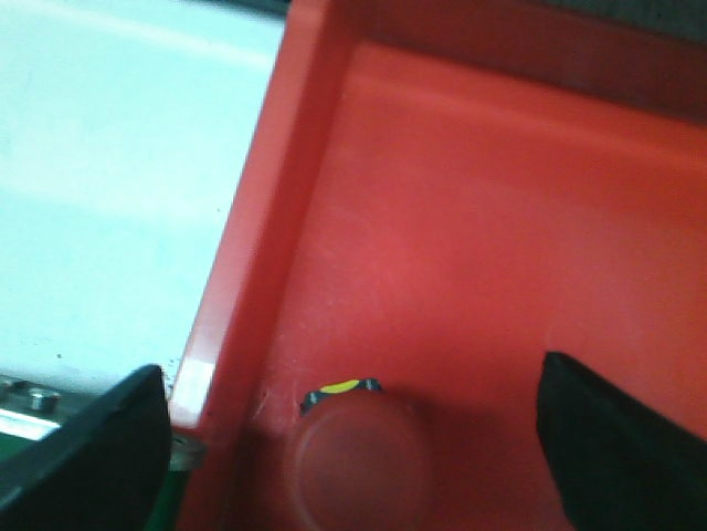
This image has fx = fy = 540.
Q: Which direction, left or right, aligns the end effector with the red tray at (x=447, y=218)?
A: right
Q: how far is the red tray in front of gripper along the direction its pointing
A: 0.119m
